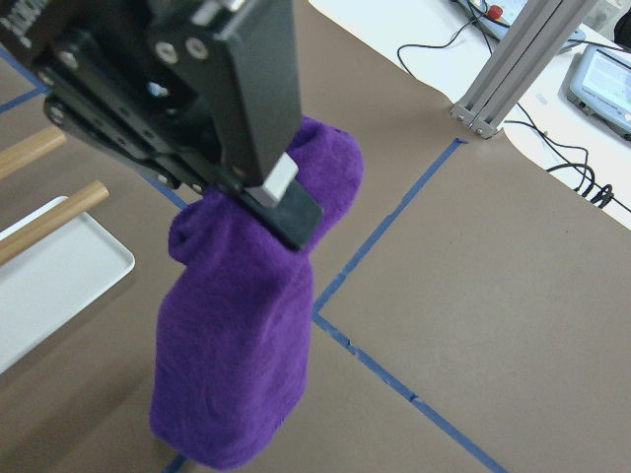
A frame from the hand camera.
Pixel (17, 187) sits 0.454 meters from the camera.
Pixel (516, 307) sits 0.519 meters from the camera.
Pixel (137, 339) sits 0.408 meters from the camera.
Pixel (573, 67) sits 0.996 meters from the camera.
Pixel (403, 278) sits 0.504 meters from the camera.
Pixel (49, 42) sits 0.115 meters from the camera.
